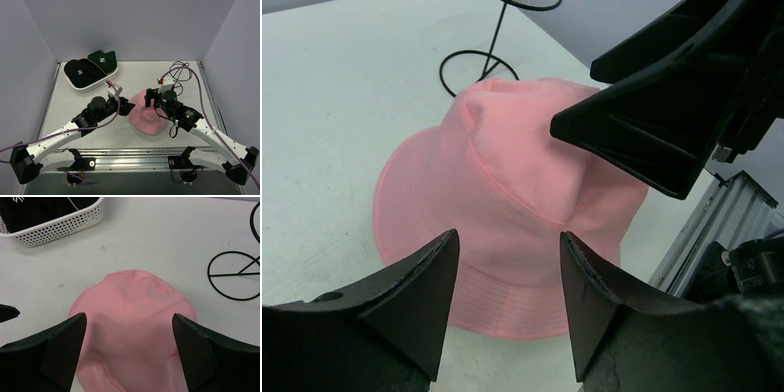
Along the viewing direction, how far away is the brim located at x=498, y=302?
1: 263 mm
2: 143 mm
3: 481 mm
1
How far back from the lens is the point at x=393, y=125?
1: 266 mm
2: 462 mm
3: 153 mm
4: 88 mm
2
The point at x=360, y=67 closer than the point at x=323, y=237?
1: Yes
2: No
2
